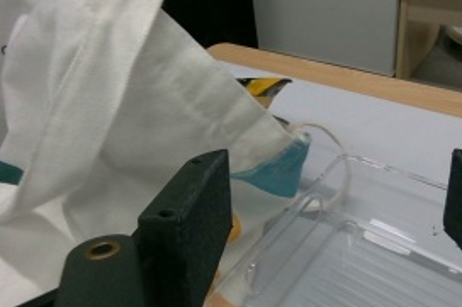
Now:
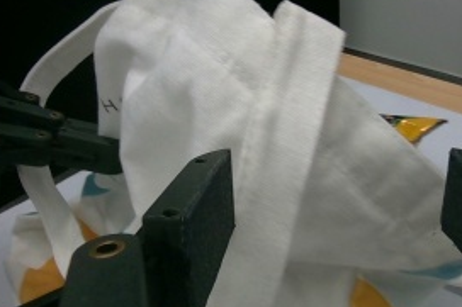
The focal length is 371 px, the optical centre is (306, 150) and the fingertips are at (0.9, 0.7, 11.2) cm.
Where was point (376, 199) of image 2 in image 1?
[196, 104]
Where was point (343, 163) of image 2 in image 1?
[170, 74]
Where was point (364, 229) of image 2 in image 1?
[188, 128]
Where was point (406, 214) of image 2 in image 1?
[222, 118]
